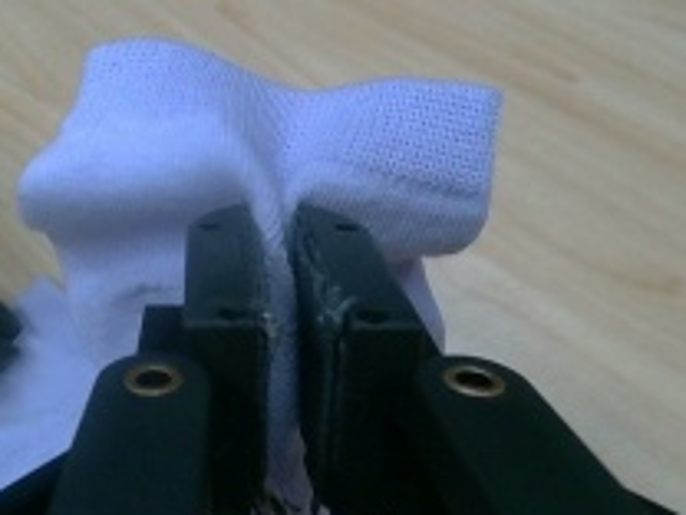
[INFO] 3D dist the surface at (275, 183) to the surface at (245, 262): 18 mm
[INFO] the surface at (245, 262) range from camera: 82 mm
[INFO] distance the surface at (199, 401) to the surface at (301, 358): 22 mm
